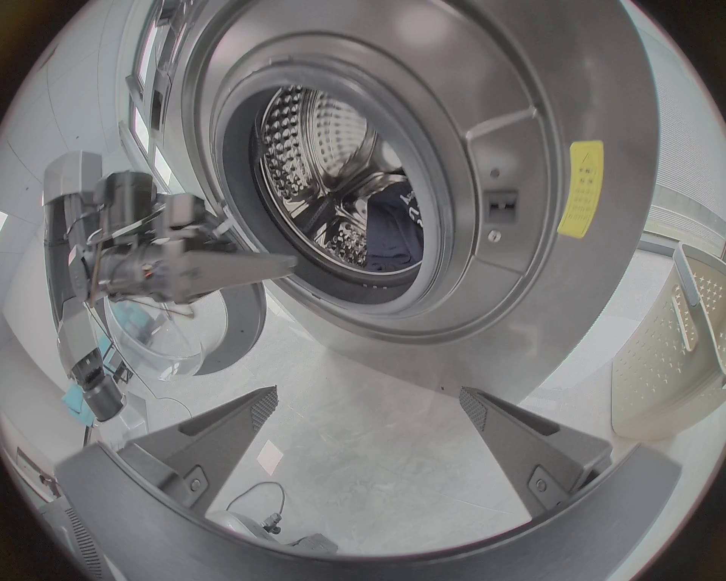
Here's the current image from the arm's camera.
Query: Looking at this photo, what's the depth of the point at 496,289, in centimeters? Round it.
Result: 14 cm
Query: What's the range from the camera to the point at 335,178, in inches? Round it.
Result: 19 in
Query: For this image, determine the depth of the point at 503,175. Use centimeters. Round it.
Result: 9 cm
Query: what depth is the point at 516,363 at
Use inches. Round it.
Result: 8 in
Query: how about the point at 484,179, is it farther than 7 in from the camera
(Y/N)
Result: N
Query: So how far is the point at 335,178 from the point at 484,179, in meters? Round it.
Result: 0.48 m
